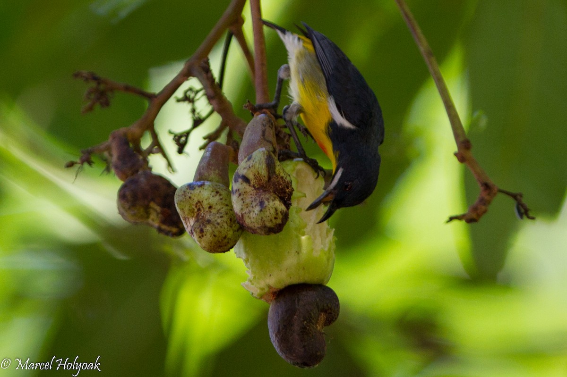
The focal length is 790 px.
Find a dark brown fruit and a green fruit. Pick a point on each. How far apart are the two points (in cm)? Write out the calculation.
Dark brown fruit: pixel (302, 322), depth ≈ 24.8 cm
Green fruit: pixel (292, 242), depth ≈ 25.2 cm
Difference across the image ≈ 2.5 cm
Depth difference = 25.2 - 24.8 = 0.4 cm
Straight-line distance = sqrt(difference across the image^2 + depth difference^2) = sqrt(2.5^2 + 0.4^2) = 2.5 cm
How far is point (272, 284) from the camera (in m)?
0.254
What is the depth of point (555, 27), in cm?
35.2
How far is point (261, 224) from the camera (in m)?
0.227
